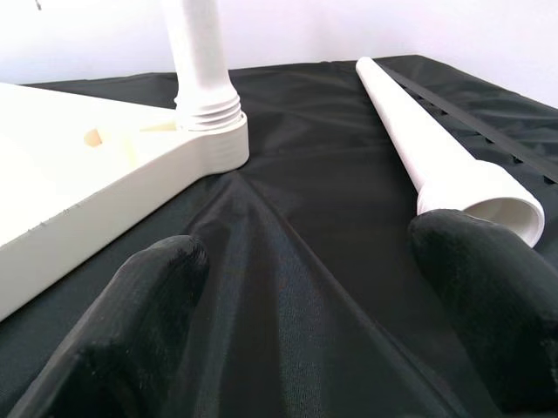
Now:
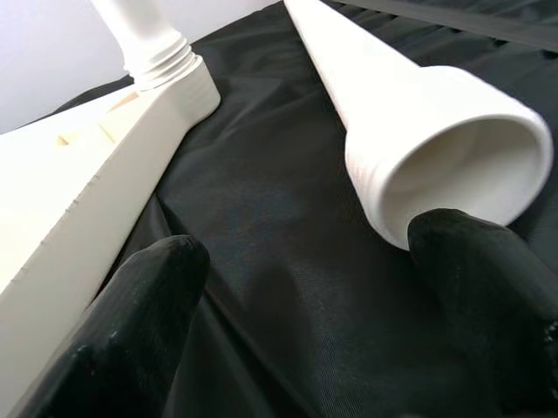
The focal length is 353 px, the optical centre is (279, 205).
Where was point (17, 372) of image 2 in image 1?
hidden
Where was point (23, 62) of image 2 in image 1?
[130, 47]
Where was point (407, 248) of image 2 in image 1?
on the gripper
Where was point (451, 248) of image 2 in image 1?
on the gripper
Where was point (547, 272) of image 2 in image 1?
on the gripper
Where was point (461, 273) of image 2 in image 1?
on the gripper
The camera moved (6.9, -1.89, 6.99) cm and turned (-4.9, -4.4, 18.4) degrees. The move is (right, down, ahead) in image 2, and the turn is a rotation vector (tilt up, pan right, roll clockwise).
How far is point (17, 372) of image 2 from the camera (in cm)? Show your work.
In image 1: hidden, so can't triangulate
Depth by eye ≈ 11.9 cm
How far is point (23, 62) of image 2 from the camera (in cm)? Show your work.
In image 1: (130, 47)
Lens distortion: small
Corrected for the turn = (130, 47) rotated by (4.9, 4.4, -18.4) degrees = (109, 68)
Parallax in x = 109 - 23 = 86 px
Pixels from centre = 109 - 279 = -170 px
Depth = (focal length * move right - pixels from centre * move ahead) / parallax = (353 * 6.9 - (-170) * 6.99) / 86 = (2435.7 - (-1188.3)) / 86 = 3624 / 86 = 42.1 cm
